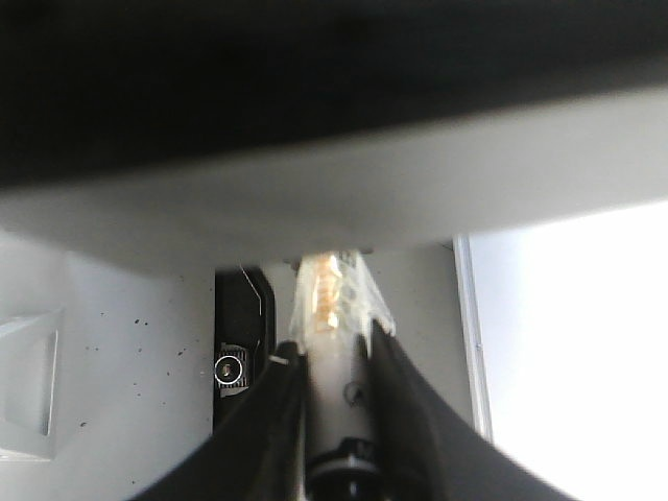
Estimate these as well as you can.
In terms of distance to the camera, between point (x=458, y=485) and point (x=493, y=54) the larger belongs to point (x=493, y=54).
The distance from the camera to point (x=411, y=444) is 7 centimetres.
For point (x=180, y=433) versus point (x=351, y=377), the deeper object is point (x=180, y=433).
